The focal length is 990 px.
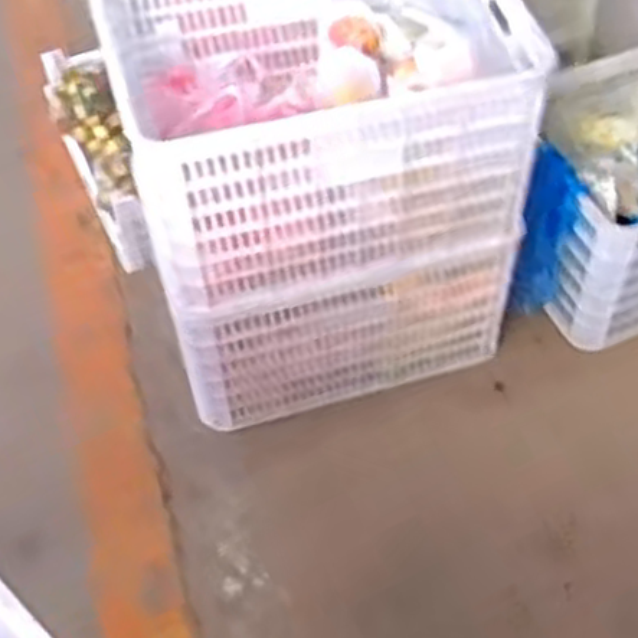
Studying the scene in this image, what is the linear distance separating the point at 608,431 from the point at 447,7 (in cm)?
78.5

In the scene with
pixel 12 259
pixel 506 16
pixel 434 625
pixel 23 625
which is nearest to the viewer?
pixel 23 625

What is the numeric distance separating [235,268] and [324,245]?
134 mm

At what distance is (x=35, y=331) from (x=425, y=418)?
786 mm

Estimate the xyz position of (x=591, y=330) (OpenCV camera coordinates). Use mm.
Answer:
(501, 21, 1790)

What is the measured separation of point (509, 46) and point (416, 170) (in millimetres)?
228

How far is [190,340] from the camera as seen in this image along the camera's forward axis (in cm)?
161.1

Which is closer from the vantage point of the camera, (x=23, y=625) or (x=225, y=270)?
(x=23, y=625)

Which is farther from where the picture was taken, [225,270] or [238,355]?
[238,355]

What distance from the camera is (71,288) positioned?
2.007m

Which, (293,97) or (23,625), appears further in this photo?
(293,97)

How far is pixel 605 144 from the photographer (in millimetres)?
1714

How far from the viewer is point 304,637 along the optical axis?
1.561 m

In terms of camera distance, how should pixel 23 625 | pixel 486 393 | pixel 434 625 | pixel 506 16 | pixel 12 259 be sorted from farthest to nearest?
1. pixel 12 259
2. pixel 486 393
3. pixel 434 625
4. pixel 506 16
5. pixel 23 625

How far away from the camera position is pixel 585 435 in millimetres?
1772

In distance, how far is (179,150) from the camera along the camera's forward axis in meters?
1.306

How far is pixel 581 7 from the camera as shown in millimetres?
1737

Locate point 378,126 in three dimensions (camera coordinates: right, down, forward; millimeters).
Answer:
(81, -257, 1339)

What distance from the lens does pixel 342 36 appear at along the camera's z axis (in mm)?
1553

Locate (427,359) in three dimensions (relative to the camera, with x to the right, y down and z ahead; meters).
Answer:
(0.193, 0.072, 1.748)

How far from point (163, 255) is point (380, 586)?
643 millimetres

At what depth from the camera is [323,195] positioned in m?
1.406

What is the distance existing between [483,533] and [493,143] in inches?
27.06
